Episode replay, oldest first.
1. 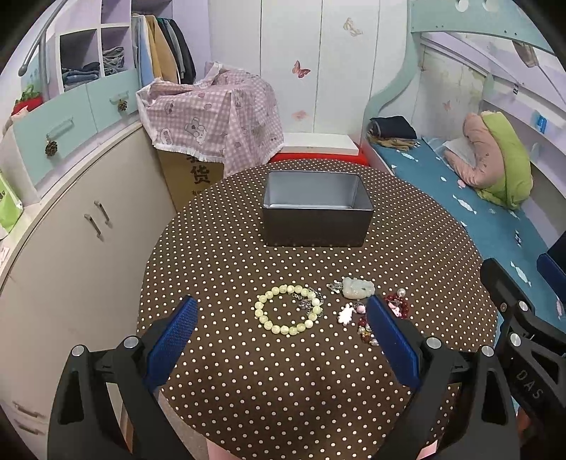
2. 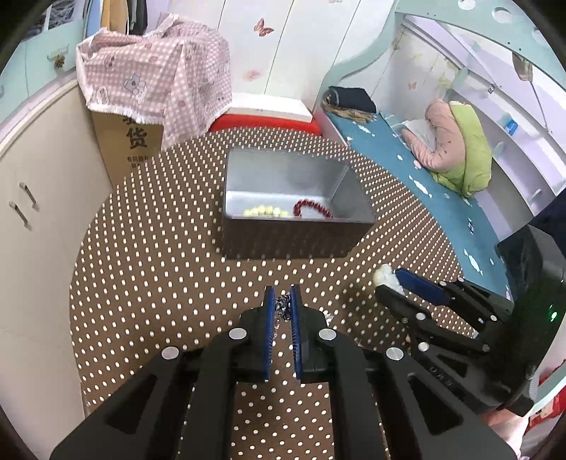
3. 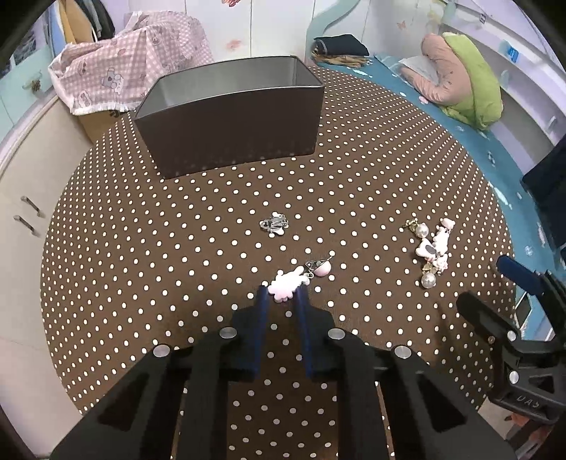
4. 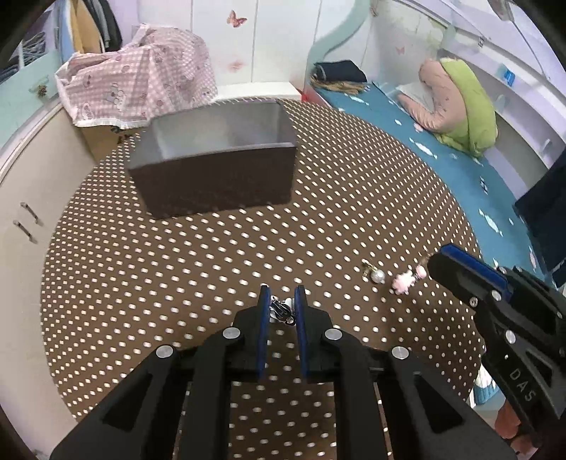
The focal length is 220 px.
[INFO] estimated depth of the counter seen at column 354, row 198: 9.1 inches
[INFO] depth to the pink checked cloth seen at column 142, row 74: 18.9 inches
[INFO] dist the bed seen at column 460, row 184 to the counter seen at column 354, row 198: 38.3 inches
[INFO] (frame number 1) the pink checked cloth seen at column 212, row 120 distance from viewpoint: 30.7 inches
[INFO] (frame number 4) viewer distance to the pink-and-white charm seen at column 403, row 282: 6.7 inches
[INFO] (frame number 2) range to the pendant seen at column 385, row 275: 7.4 inches
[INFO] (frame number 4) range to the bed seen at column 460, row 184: 30.8 inches
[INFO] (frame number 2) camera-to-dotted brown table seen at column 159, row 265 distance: 7.7 inches
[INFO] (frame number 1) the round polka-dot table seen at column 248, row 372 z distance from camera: 7.7 inches
